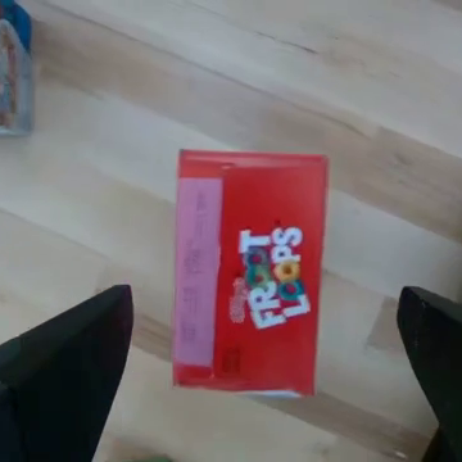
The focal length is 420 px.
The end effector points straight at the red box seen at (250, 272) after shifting 4 millimetres left and 3 millimetres up.
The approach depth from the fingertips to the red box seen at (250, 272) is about 13 millimetres.
